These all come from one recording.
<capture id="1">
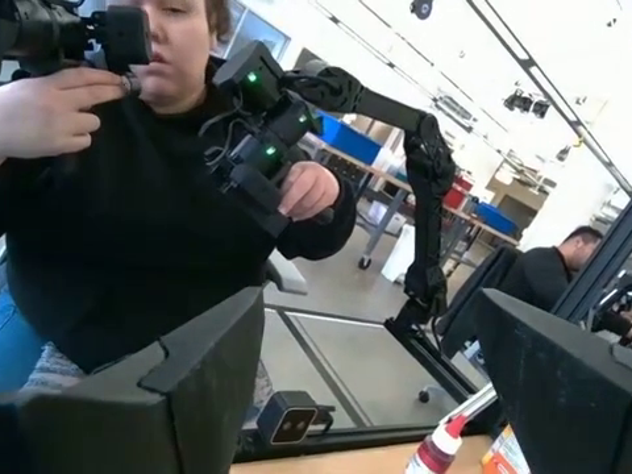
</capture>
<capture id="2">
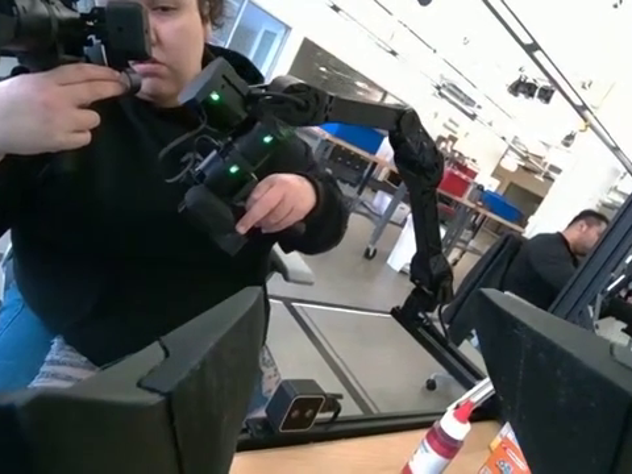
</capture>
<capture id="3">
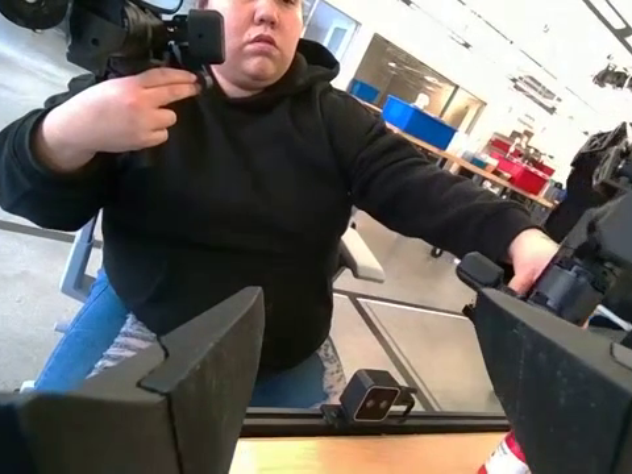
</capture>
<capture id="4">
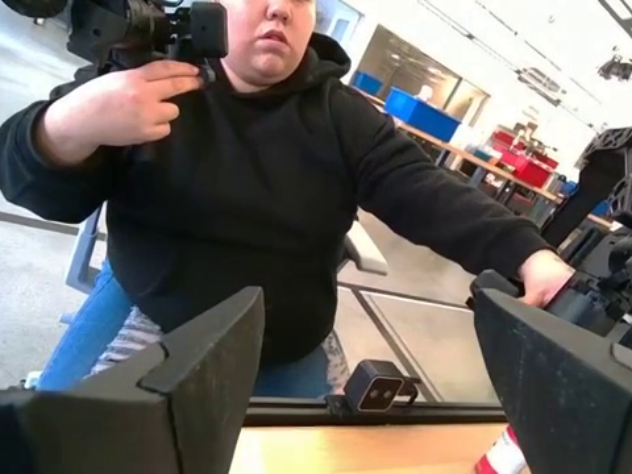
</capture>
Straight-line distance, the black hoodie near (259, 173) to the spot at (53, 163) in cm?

22.7 centimeters.

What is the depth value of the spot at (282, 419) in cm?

39.1 centimeters.

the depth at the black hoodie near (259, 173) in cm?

55.8 centimeters.

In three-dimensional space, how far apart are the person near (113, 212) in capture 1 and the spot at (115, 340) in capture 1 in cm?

17.8 centimeters.

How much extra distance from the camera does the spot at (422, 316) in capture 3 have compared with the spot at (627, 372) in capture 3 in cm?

291.1 centimeters.

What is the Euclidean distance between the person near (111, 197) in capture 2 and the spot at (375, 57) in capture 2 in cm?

474.0 centimeters.

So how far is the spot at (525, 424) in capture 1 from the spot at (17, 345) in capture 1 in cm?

70.5 centimeters.

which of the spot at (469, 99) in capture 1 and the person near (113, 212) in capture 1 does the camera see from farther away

The spot at (469, 99) in capture 1.

